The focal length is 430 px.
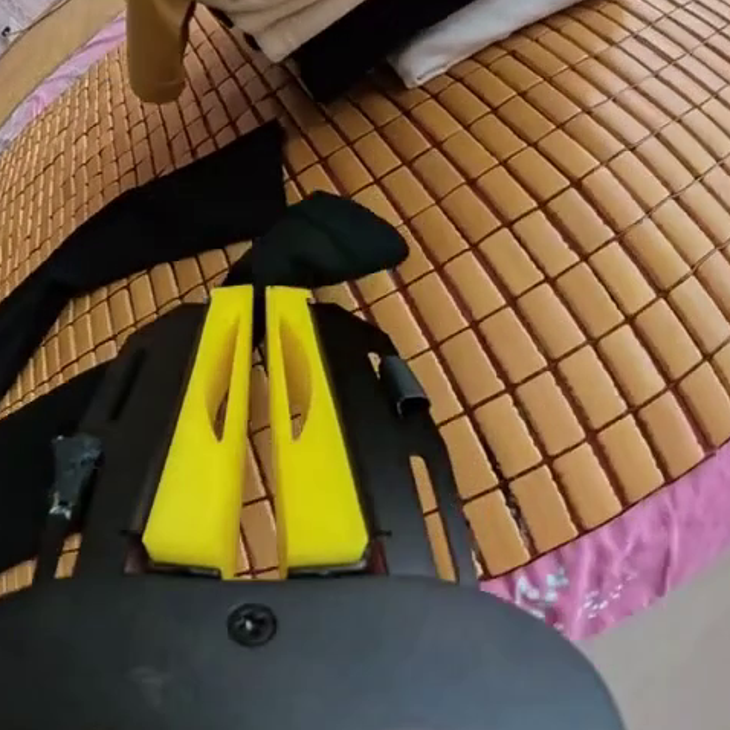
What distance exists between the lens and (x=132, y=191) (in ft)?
1.006

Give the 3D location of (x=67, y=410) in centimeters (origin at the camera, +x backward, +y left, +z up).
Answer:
(-26.3, 21.2, -4.1)

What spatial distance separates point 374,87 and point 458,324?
18.1 centimetres

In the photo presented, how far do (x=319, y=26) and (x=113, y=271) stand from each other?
0.762 feet

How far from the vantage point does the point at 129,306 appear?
0.278m

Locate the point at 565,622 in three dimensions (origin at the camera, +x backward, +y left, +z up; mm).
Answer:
(-174, -97, -118)

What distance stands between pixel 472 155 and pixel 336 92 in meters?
0.097

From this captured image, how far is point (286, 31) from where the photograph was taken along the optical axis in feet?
0.607

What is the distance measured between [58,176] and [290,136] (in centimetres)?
32.7

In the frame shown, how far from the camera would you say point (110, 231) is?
0.298 m

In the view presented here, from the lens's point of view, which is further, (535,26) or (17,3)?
(17,3)

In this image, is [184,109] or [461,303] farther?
[184,109]

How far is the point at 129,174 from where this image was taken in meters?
0.329

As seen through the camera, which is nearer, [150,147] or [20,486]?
[20,486]

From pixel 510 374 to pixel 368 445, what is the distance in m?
0.134

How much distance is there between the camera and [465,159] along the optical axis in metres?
0.228

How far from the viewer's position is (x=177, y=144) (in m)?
0.316

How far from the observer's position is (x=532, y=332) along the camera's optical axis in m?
0.198

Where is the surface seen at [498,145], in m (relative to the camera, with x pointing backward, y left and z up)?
(-0.223, -0.082, 0.119)

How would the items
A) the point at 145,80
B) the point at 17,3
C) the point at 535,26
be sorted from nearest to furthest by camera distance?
1. the point at 145,80
2. the point at 535,26
3. the point at 17,3

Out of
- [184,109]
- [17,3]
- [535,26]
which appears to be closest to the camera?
[535,26]

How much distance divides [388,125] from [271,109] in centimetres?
10.7

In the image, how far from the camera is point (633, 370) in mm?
179
